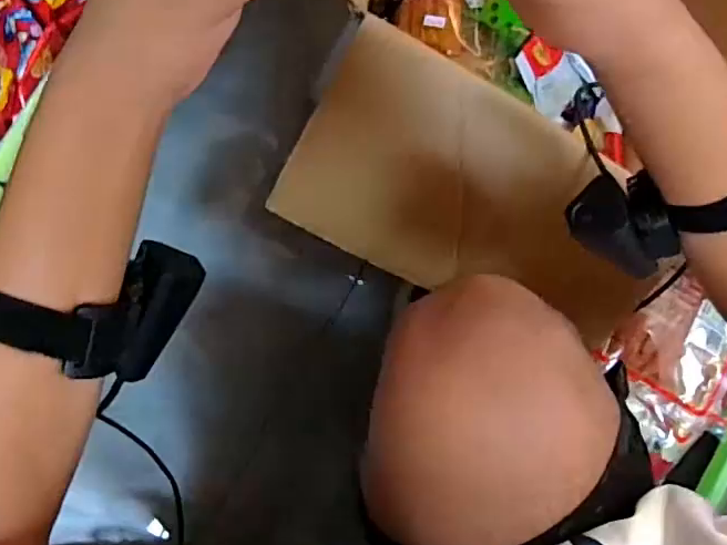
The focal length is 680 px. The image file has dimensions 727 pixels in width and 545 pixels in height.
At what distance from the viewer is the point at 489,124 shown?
46.6cm

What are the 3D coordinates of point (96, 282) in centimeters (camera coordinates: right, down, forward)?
(-11.1, 0.6, 27.1)

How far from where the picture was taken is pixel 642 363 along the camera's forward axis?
692mm

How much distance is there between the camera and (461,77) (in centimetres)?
45.5

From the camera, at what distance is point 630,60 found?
232 millimetres

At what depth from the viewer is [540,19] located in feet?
0.697

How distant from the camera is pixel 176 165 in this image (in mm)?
674

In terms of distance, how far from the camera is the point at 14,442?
10.15 inches

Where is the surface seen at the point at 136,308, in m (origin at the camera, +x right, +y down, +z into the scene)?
(-0.105, 0.018, 0.307)

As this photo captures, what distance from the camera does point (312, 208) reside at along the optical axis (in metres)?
0.489

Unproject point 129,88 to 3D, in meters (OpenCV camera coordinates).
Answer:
(-0.081, -0.064, 0.221)

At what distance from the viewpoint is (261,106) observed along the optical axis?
69.2 cm
